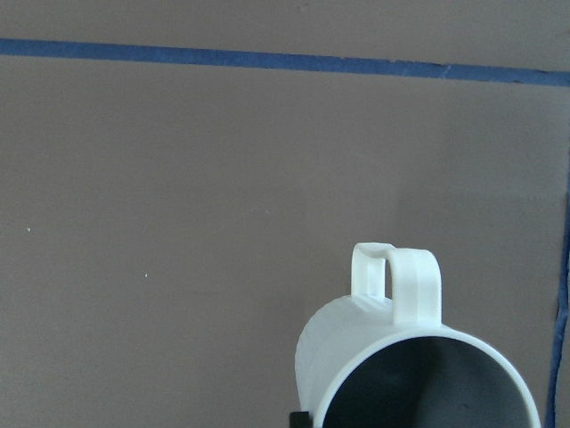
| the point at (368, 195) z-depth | 27.7 centimetres |
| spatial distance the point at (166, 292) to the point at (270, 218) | 8.4 centimetres |
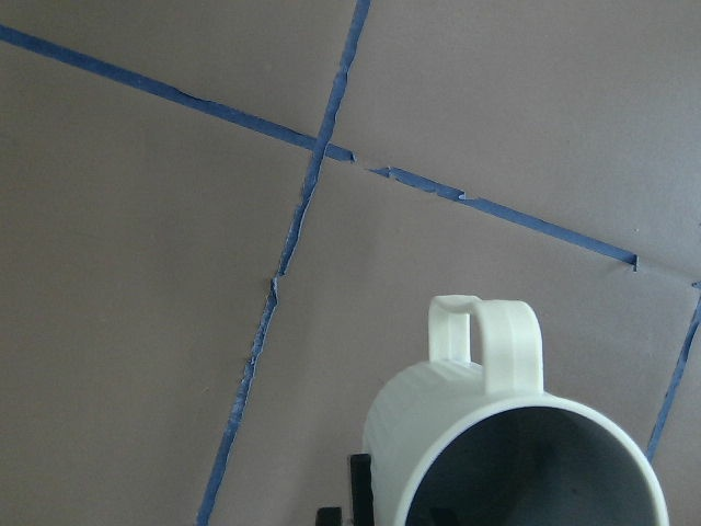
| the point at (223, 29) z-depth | 36.2 centimetres |
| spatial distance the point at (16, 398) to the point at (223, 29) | 30.1 centimetres |
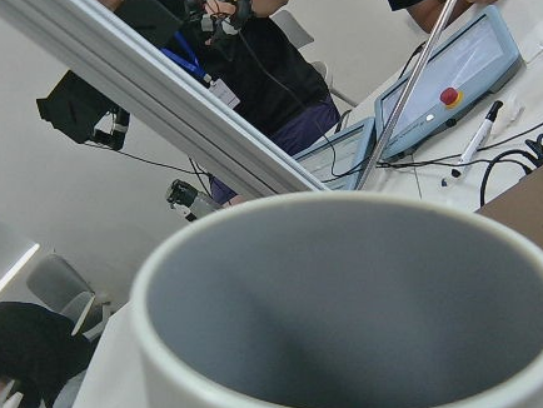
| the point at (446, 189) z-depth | 88.2 centimetres |
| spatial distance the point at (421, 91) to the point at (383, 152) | 13.8 centimetres |
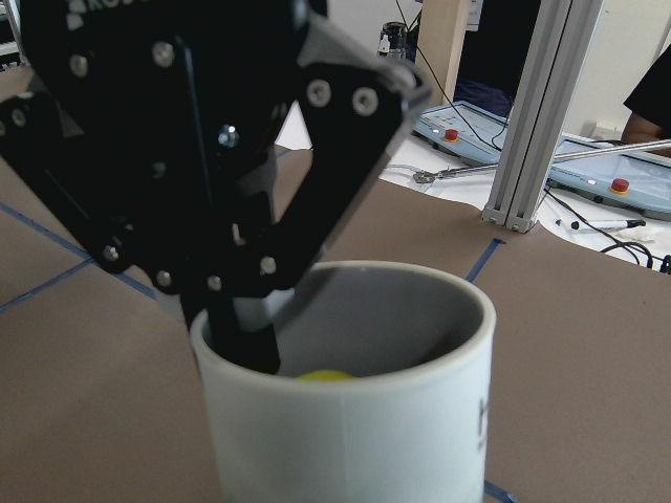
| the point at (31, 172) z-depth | 15.1 centimetres |
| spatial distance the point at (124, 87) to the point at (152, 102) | 0.9 centimetres |
